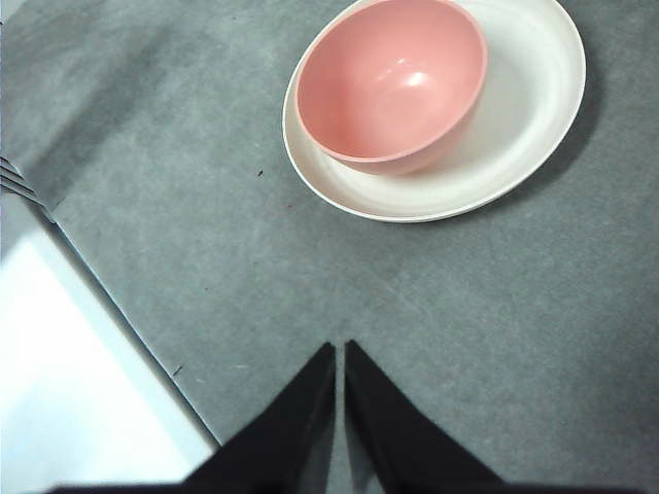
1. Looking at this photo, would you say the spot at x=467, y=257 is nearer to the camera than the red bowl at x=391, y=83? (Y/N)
Y
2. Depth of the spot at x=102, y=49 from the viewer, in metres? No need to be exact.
around 0.50 m
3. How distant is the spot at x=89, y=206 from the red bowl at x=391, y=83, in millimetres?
around 286 mm
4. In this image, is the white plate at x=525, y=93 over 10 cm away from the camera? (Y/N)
Y
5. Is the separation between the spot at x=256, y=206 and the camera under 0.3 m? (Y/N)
N
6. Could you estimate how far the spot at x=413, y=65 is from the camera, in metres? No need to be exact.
around 0.33 m
